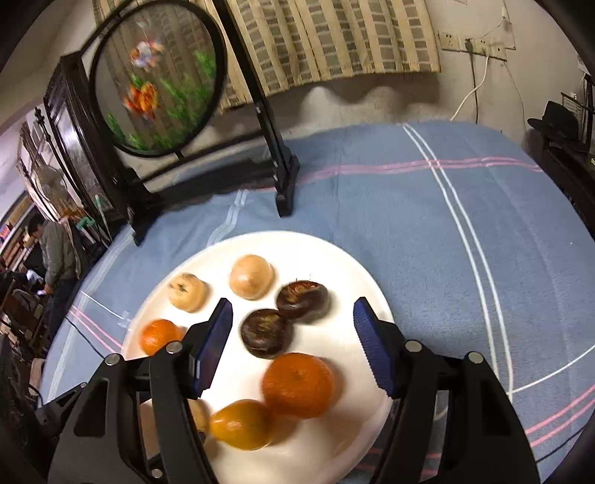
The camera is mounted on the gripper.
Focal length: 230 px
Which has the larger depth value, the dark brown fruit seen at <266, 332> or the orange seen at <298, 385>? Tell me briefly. The dark brown fruit lies farther out.
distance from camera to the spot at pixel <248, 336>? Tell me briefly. It's 16 cm away.
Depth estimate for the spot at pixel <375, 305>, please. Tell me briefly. Its depth is about 15 cm.
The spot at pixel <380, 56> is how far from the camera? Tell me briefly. Maybe 50 cm.
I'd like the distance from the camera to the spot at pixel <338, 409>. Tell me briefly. 12 cm or so.
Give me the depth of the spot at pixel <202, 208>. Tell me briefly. 39 cm, roughly.
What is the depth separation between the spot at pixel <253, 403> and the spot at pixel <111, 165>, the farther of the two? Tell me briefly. About 22 cm.
